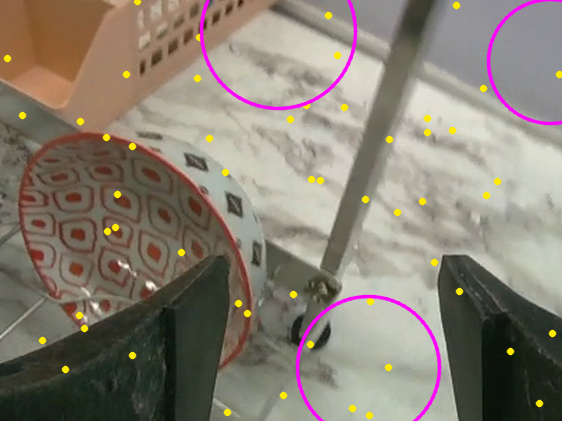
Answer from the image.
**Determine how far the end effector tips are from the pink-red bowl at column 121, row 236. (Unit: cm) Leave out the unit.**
15.3

